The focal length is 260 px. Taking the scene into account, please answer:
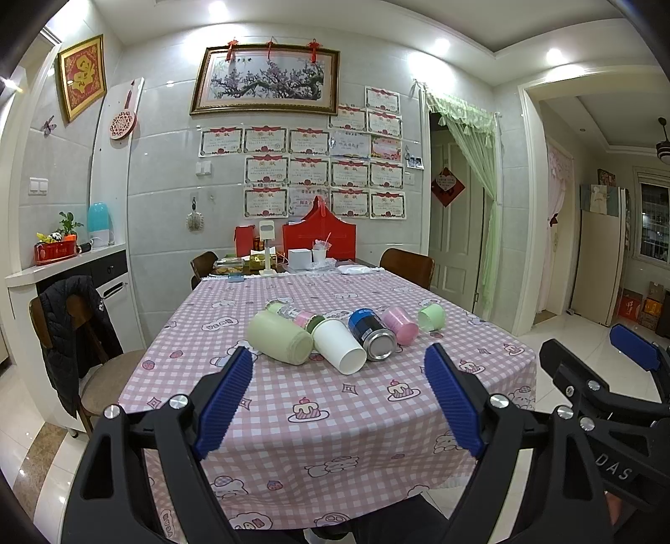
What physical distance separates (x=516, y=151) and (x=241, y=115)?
2310 mm

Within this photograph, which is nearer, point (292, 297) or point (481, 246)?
point (292, 297)

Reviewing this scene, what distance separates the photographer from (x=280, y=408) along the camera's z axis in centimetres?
32.1

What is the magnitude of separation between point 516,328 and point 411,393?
2.279 meters

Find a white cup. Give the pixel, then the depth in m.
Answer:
[339, 345], 0.407 m

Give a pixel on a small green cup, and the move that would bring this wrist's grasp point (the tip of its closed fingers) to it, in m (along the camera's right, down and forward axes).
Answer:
(431, 316), offset (0.212, 0.047, 0.417)

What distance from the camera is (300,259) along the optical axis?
123.1 centimetres

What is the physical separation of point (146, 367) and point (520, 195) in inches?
104.42

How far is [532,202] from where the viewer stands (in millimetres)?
1716

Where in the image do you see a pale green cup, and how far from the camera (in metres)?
[279,337], 0.414 metres

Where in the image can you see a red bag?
[320, 234]

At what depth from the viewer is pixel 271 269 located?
117.2cm

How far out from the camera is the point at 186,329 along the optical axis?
537mm

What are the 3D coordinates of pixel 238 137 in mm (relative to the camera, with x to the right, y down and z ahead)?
(-612, -878, 1341)

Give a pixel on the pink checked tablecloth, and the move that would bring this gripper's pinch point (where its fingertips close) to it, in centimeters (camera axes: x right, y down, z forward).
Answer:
(318, 423), offset (-2.3, 15.0, 16.7)

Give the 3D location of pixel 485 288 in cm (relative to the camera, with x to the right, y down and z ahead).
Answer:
(145.8, 8.7, 225.1)

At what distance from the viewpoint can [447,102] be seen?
5.344 ft

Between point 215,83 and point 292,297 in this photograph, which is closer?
point 292,297

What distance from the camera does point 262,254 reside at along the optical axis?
1.215m

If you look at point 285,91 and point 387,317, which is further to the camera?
point 285,91

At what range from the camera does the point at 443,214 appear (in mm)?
2489

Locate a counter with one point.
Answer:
(63, 268)

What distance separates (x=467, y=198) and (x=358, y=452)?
256.0 cm
